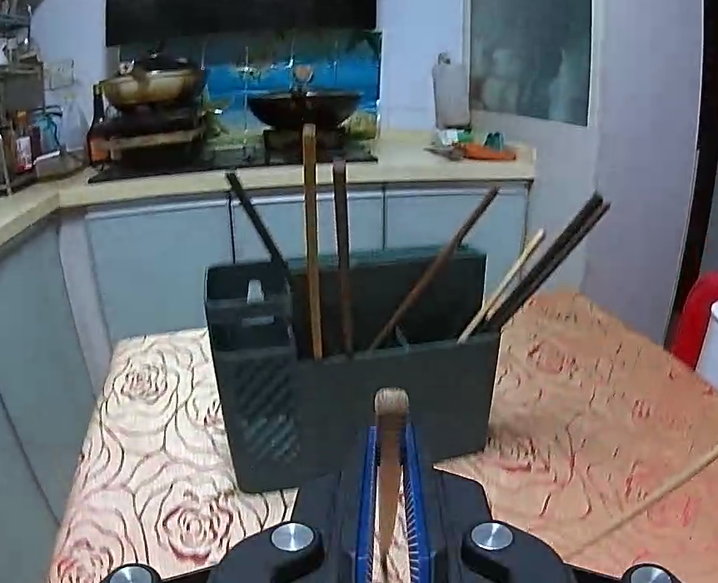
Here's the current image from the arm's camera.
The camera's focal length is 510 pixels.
Q: So how far away from us is the spot at [86, 519] in this picture?
A: 13.1 in
Q: Which of the spot at [634, 171] and the spot at [86, 473] is at the greater distance from the camera?
A: the spot at [634, 171]
Q: Compute the depth of the spot at [565, 131] in camera coordinates.
A: 42.5 in
